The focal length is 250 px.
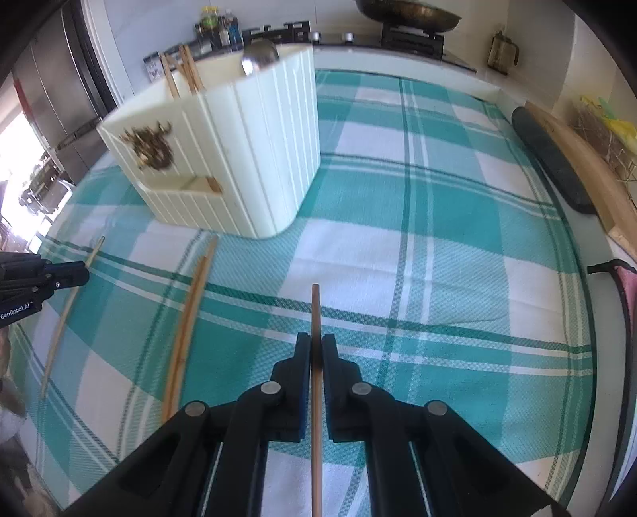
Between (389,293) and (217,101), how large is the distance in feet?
0.498

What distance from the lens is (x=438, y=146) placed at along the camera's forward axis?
0.240 metres

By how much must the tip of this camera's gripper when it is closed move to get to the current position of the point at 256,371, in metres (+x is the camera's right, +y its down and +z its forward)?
(-0.037, 0.023, 0.012)

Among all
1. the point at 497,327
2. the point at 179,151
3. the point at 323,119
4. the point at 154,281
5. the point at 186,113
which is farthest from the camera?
the point at 323,119

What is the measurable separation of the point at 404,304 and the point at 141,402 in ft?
0.666

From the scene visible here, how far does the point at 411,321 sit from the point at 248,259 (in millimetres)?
123

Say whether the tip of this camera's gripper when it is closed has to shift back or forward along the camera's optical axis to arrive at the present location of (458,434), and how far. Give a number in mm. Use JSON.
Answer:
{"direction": "back", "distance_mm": 81}

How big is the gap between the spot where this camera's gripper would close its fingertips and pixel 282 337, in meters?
0.030

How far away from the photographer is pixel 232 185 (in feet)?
0.448

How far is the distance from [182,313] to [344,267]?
4.88 inches

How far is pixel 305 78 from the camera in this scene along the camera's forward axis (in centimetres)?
12.9

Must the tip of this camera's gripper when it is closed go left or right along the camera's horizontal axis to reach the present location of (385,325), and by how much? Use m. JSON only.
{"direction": "right", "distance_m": 0.044}

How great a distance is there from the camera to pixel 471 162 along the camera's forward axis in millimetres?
225

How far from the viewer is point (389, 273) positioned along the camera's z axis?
0.166 meters

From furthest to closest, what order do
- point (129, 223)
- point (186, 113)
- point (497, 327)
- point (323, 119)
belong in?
point (323, 119) → point (129, 223) → point (497, 327) → point (186, 113)

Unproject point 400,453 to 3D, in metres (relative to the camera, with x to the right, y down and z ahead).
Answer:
(0.021, 0.044, 0.046)

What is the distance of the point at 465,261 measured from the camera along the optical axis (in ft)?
0.542

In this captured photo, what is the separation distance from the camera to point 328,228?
18.8cm

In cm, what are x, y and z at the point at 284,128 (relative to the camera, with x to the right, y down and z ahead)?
(-1.8, -9.0, 12.9)

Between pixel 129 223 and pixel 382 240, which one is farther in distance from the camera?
pixel 129 223

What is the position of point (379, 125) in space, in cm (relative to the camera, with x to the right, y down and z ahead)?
(8.3, -19.3, 26.4)

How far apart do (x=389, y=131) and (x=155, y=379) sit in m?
0.350

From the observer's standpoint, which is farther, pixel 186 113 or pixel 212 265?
pixel 212 265

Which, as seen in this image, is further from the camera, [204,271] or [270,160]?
[204,271]

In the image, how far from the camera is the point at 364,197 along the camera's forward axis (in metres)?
0.202

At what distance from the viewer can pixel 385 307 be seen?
15.5 centimetres

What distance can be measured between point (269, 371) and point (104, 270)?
0.212 metres
